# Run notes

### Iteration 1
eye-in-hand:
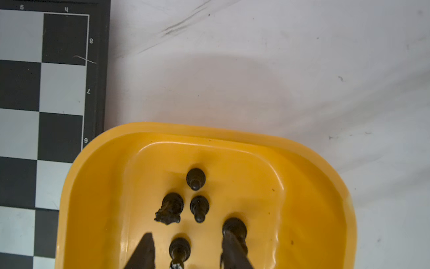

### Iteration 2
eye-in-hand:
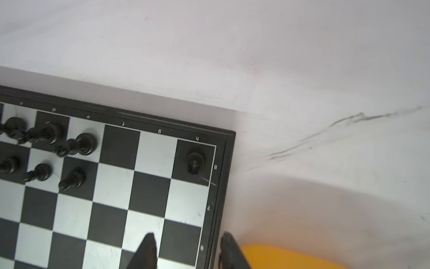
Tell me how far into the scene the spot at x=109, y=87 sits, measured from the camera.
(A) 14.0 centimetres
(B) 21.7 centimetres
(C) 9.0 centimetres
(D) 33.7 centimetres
B
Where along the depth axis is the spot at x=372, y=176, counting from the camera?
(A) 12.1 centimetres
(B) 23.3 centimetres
B
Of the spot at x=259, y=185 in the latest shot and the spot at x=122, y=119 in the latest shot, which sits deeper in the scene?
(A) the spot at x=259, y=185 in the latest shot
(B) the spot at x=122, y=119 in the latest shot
A
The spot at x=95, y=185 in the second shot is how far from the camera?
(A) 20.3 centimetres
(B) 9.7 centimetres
A
